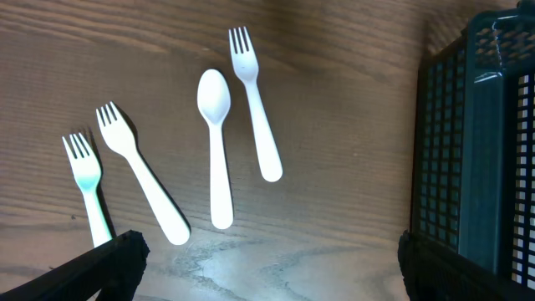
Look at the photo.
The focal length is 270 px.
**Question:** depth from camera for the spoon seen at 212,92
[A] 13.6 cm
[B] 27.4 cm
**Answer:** [B]

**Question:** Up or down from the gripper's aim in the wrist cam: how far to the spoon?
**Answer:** 0.5 cm up

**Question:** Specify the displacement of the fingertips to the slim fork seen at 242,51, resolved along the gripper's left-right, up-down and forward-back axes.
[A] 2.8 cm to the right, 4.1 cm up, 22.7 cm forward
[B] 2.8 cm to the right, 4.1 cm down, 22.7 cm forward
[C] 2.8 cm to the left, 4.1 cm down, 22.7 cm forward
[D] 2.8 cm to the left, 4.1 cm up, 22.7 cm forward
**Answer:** [D]

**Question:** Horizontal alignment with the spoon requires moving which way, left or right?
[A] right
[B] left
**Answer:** [B]

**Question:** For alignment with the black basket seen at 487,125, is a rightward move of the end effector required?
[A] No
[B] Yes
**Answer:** [B]

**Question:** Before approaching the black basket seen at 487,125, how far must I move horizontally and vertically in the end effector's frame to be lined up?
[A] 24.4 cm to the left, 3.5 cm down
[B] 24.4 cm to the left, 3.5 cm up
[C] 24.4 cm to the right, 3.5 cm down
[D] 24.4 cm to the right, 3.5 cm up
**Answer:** [C]

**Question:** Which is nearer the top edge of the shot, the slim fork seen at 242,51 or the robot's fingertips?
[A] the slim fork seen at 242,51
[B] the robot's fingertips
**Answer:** [A]

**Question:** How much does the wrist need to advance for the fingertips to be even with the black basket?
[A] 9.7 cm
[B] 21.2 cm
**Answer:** [B]

